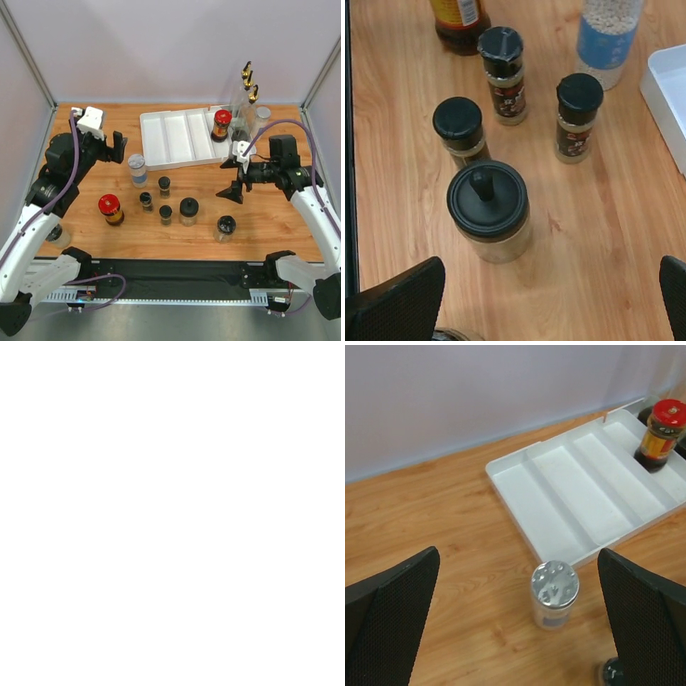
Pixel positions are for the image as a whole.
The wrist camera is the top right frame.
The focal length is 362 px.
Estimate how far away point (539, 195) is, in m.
0.39
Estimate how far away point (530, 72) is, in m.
0.44
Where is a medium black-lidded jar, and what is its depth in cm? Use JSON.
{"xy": [486, 209], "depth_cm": 27.0}
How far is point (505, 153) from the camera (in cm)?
40.6
